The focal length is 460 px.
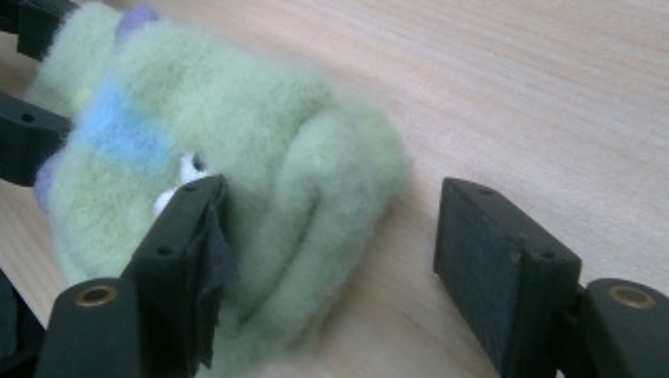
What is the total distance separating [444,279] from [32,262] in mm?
140

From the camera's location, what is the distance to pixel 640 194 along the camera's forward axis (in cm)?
10.9

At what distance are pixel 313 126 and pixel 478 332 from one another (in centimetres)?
5.0

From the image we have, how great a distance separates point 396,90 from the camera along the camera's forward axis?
0.14 m

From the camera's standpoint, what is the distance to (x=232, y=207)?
9.2cm

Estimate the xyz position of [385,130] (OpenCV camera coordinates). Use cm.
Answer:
(1.3, -1.6, 12.6)

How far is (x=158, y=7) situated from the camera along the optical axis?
17.8cm

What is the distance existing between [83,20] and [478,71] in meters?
0.11

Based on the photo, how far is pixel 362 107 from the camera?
132 millimetres

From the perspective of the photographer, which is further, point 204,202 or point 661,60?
point 661,60

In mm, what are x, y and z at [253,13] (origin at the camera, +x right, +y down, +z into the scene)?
(-29, -63, 162)

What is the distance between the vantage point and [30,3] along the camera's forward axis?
0.465 ft

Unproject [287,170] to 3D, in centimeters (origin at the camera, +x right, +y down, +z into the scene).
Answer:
(-1.1, -0.4, 10.4)

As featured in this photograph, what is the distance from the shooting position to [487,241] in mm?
79

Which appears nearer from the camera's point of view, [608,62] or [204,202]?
[204,202]

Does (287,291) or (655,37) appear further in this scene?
(655,37)

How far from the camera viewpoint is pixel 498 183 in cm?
11.9

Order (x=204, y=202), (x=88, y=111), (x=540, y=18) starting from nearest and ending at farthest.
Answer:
(x=204, y=202) < (x=88, y=111) < (x=540, y=18)

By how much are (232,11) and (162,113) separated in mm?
71

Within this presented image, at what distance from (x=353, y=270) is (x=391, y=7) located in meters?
0.08

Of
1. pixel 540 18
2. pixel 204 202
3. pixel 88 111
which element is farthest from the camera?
pixel 540 18

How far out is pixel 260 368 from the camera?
11.7 centimetres

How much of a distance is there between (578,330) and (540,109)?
69mm
